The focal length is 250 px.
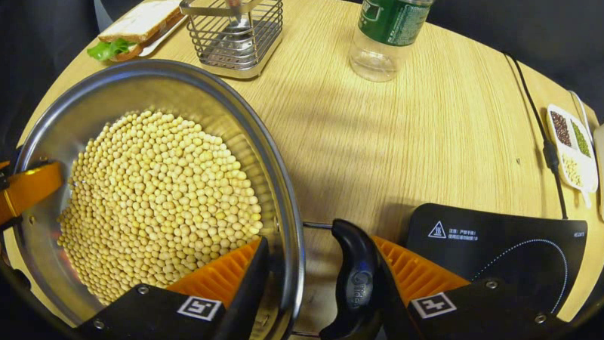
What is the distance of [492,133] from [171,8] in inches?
18.75

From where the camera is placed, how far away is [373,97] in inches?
9.20

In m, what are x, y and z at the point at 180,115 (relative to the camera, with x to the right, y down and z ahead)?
(-0.101, -0.048, 0.177)

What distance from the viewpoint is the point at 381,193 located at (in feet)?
0.640

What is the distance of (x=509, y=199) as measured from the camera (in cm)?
18.9

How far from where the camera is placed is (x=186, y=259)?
15.2 cm

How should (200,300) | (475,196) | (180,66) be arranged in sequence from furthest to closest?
1. (475,196)
2. (180,66)
3. (200,300)

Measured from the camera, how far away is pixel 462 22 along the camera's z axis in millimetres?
293

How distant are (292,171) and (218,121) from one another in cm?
7.6

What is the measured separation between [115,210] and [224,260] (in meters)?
0.119

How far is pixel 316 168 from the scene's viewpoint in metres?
0.203

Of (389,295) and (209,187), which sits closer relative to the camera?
(389,295)

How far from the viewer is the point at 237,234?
162mm

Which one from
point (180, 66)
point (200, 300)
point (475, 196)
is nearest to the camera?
point (200, 300)

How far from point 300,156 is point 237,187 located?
0.210 ft

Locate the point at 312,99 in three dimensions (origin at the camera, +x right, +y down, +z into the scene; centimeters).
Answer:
(1.0, -7.9, 23.1)

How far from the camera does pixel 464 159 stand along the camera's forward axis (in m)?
0.208

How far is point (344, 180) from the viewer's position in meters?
0.199

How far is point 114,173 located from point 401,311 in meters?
0.222

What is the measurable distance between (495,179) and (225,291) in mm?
265

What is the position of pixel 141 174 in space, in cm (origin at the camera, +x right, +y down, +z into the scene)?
(-13.1, 0.9, 16.7)

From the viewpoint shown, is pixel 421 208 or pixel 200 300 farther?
pixel 421 208

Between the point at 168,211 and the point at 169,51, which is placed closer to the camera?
the point at 168,211
